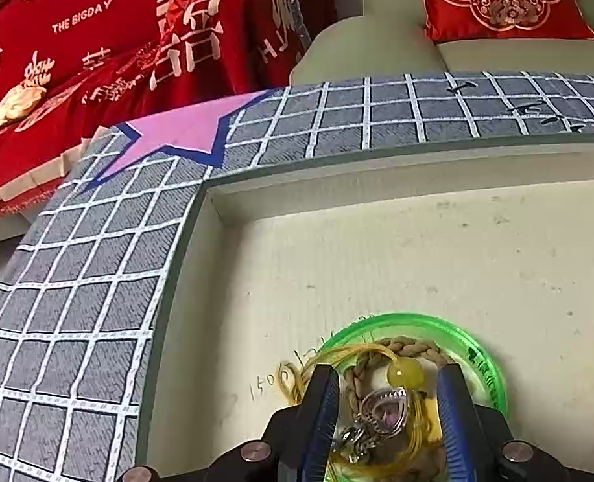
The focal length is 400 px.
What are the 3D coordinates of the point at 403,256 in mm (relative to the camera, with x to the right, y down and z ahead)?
(52, 7, 193)

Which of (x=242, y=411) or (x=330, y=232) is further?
(x=330, y=232)

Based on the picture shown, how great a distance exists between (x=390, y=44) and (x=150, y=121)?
41.5cm

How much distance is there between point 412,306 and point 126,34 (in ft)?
4.84

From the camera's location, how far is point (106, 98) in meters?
0.86

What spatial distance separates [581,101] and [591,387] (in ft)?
0.91

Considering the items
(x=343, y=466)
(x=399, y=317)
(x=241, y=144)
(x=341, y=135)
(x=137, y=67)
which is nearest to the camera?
(x=343, y=466)

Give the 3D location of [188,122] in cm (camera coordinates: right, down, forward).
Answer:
(-11.3, -11.8, 38.4)

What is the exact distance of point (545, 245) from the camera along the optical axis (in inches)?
6.89

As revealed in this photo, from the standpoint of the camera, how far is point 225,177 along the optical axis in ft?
0.74

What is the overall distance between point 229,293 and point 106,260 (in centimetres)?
11.5

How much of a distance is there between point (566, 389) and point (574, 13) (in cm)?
94.3

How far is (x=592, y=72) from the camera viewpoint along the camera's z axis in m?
0.53

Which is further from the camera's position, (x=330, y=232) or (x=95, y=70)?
(x=95, y=70)

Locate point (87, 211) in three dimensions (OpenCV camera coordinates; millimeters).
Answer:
(-182, -28, 312)

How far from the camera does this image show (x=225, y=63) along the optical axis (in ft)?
2.41

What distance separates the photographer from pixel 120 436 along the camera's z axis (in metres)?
0.16

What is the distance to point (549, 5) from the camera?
64.8 cm

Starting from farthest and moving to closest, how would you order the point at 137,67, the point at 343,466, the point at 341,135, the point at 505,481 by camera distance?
the point at 137,67 → the point at 341,135 → the point at 343,466 → the point at 505,481

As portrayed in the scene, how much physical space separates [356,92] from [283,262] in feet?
0.69

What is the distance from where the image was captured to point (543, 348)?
138mm

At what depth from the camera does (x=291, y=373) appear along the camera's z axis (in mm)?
162

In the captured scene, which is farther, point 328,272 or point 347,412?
point 328,272
